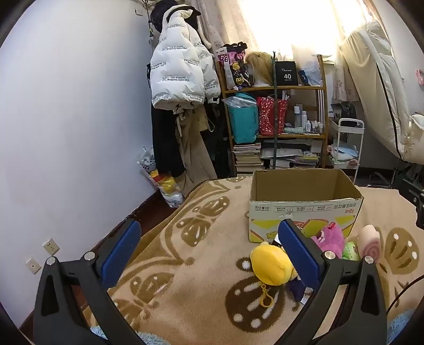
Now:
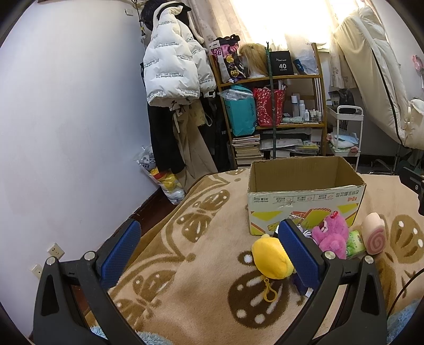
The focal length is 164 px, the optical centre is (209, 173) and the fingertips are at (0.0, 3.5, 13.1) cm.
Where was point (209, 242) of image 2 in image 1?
[208, 247]
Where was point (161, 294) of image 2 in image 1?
[159, 296]
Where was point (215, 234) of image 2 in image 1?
[214, 239]
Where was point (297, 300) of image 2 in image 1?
[293, 306]
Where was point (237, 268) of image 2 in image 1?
[235, 274]
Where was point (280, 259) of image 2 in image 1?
[278, 266]
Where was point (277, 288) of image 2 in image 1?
[273, 294]
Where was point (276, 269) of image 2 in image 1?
[274, 275]
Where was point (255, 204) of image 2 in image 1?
[256, 212]
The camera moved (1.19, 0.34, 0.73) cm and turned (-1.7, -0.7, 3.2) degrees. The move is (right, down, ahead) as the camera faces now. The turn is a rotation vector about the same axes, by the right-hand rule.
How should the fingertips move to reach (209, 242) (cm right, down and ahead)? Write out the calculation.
In image 1: (208, 247)
Lens distortion: small
With the camera's turn undone = (208, 247) rotated by (1.7, 0.7, -3.2) degrees = (214, 241)
Parallax in x = 214 - 209 = 5 px, too small to triangulate
Depth by eye ≈ 34.1 cm
Right of the camera ≈ -0.1 cm
Down from the camera ≈ 15.5 cm
Offset = (right, down, depth) - fingertips = (-0.1, 15.5, 34.1) - (0.0, 3.5, 13.1) = (-0.1, 12.0, 21.0) cm
If I closed now, would that point be between the fingertips? no
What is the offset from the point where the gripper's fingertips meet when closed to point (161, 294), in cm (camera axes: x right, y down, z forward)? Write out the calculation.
In image 1: (159, 296)
Lens distortion: too large to triangulate
Depth by eye ≈ 24.0 cm
Right of the camera ≈ -9.2 cm
Down from the camera ≈ 23.2 cm
Offset = (right, down, depth) - fingertips = (-9.2, 23.2, 24.0) - (0.0, 3.5, 13.1) = (-9.2, 19.7, 10.9) cm
If I closed now, would that point be between the fingertips? no
